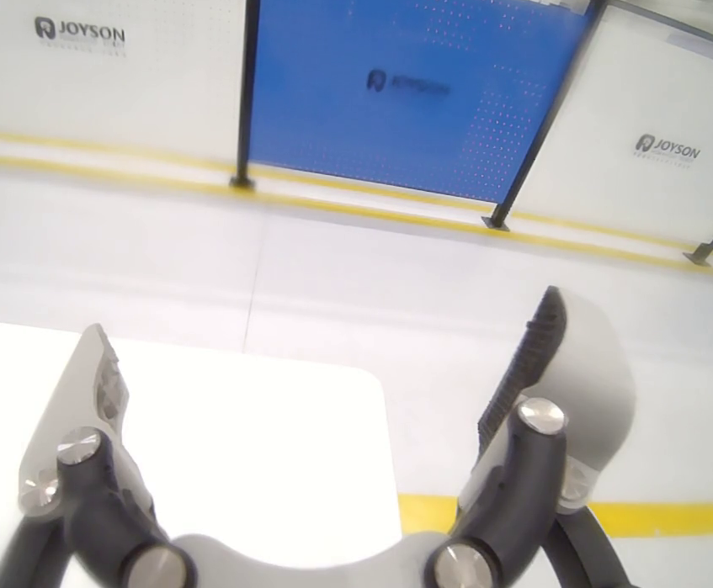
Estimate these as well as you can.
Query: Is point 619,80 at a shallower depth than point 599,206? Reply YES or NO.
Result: YES.
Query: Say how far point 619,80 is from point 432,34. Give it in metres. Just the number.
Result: 0.96
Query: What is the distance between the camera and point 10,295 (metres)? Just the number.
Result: 1.25
